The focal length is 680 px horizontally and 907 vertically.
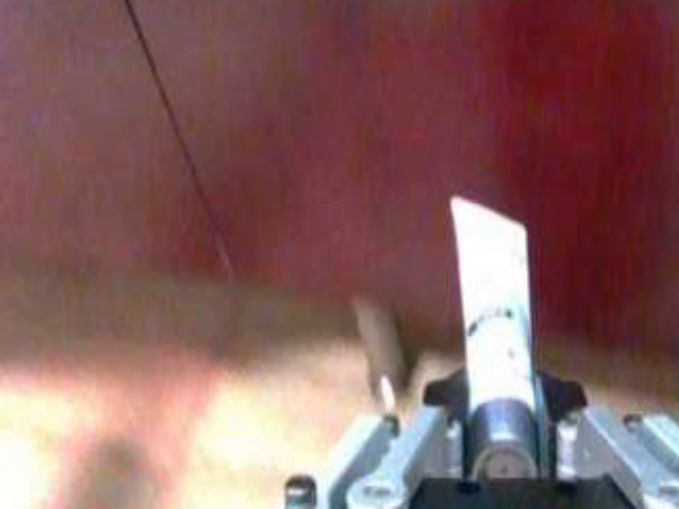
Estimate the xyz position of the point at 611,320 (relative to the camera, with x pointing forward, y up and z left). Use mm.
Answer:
(573, -45, -240)

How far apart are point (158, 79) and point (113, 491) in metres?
0.487

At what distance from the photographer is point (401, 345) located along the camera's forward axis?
851 millimetres

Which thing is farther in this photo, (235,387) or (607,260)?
(235,387)

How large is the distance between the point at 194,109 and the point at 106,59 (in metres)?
0.074

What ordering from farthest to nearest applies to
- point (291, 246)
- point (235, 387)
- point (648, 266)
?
point (235, 387), point (291, 246), point (648, 266)

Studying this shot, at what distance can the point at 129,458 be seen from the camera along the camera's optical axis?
0.931 metres

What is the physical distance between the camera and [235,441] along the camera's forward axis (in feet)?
2.977

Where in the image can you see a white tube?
[491,298]

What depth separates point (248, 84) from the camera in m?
0.537

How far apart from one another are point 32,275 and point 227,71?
0.694 meters

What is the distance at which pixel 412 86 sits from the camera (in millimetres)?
479

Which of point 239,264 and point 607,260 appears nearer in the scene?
point 607,260

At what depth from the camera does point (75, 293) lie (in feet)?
3.539

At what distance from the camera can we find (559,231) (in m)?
0.522

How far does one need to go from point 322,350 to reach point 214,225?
0.306 metres

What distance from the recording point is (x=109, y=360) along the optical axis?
1009mm

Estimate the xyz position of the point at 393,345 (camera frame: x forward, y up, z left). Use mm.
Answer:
(824, -81, -67)
